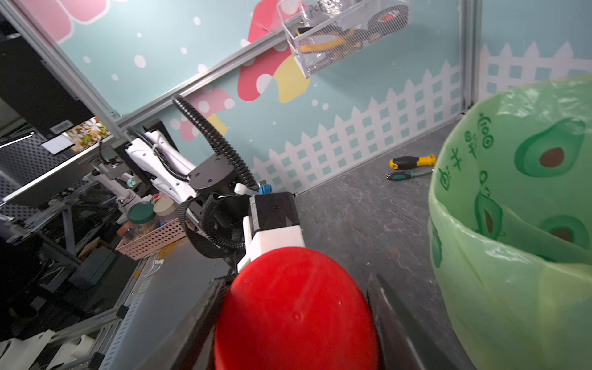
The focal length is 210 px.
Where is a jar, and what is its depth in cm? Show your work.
Position in the image: (140, 215)
Opposite edges: (137, 203), (147, 233)
Apparent span = √((147 - 137)² + (233 - 203)²) = 32 px
Actual span ≈ 10.6 cm
Distance from the camera = focal length × actual span / apparent span = 210 × 10.6 / 32 = 69.6 cm
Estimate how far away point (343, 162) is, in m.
0.762
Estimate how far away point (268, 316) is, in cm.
7.0
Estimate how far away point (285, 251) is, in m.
0.087
